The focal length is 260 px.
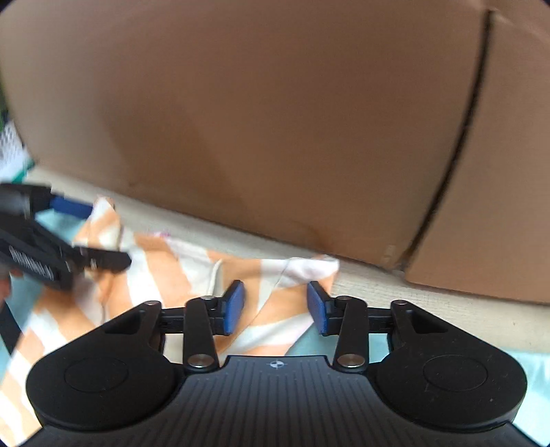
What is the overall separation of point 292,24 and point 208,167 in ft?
0.395

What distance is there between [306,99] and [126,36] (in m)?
0.134

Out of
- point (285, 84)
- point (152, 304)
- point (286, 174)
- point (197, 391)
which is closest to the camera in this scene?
point (197, 391)

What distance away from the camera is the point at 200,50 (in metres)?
0.115

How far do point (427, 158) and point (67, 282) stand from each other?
0.803 ft

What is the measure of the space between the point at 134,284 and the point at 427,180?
0.732 ft

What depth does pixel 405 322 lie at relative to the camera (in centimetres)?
7.3

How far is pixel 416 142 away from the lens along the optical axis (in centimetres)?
11.9

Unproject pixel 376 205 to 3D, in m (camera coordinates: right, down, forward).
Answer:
(0.062, -0.013, 0.159)

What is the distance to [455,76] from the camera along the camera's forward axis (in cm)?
8.5

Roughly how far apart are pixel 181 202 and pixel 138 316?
0.553 feet

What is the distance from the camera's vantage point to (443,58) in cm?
8.1

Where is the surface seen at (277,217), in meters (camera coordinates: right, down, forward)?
(-0.003, -0.007, 0.200)

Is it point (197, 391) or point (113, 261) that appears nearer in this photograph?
point (197, 391)

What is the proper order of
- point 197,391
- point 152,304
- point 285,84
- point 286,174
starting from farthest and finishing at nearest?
point 286,174 > point 285,84 > point 152,304 > point 197,391

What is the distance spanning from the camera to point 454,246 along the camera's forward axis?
15.5 centimetres

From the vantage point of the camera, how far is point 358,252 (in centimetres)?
19.4

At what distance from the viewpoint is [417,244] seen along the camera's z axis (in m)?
0.168

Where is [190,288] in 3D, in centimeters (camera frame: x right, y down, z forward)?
(-6.4, 4.4, 16.9)

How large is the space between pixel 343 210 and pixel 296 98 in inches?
3.24

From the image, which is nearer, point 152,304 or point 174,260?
point 152,304

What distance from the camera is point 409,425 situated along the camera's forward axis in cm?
3.3
